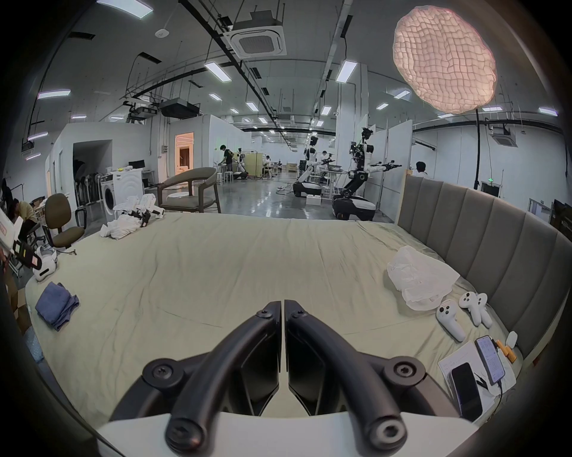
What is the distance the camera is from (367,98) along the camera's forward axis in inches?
172.95

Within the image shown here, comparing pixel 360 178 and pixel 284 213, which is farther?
pixel 284 213

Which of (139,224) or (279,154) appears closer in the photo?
(139,224)

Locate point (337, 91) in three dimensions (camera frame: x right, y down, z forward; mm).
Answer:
(1954, -5229, 4833)

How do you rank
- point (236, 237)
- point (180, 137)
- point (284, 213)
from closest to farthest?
point (236, 237)
point (284, 213)
point (180, 137)

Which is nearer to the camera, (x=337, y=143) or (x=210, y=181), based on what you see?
(x=210, y=181)

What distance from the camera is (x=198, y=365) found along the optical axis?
0.147 feet

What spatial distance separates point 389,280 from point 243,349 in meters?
0.563

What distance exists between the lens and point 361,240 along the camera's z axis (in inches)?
30.00

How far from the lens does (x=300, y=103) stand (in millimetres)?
6370

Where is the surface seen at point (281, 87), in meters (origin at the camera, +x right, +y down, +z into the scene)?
(-0.230, -6.070, 5.593)

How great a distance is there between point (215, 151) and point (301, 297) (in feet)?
24.414

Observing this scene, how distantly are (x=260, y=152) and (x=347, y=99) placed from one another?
4.193 meters

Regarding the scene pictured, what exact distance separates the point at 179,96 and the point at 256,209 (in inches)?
257.13

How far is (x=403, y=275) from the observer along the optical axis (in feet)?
1.335

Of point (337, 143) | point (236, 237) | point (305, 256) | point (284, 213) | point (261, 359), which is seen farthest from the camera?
point (337, 143)

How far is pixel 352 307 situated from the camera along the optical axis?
37.9 centimetres

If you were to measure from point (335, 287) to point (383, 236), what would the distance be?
1.714ft

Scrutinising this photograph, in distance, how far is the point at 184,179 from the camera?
1651mm

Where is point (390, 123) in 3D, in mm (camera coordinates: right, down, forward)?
(4632, -4697, 5628)

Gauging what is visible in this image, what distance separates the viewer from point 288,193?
15.041 ft

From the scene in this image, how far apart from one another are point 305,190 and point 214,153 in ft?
15.522

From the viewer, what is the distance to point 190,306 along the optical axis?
34.5 cm
